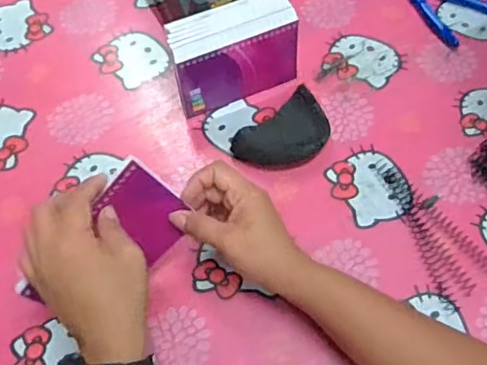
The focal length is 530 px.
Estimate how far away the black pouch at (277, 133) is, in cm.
54.5
